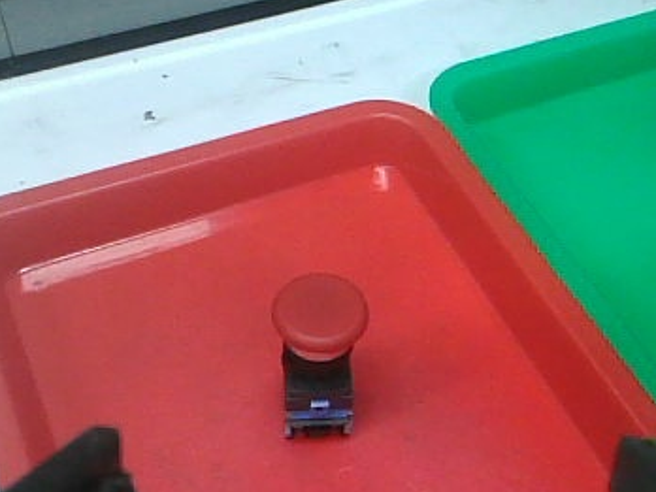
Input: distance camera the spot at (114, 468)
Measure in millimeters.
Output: Roughly 101 millimetres.
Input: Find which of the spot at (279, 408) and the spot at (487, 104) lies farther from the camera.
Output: The spot at (487, 104), it's more distant.
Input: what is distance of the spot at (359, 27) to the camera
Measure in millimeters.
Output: Depth: 605 millimetres.
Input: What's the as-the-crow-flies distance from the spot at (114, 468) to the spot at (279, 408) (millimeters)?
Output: Estimated: 318 millimetres.
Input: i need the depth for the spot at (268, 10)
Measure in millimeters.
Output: Close to 613 millimetres.
